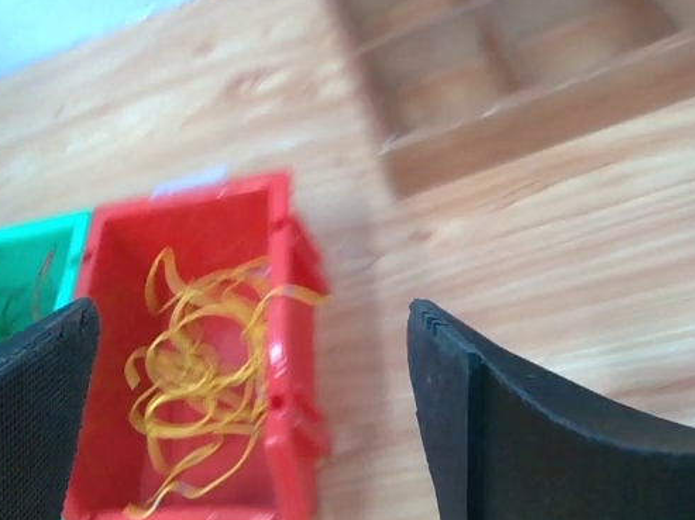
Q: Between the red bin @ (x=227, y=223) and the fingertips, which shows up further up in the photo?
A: The red bin @ (x=227, y=223).
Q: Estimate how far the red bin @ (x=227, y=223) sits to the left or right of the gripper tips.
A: 0.9 inches left.
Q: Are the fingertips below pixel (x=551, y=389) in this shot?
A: No.
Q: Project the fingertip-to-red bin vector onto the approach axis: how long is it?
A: 5.6 inches.
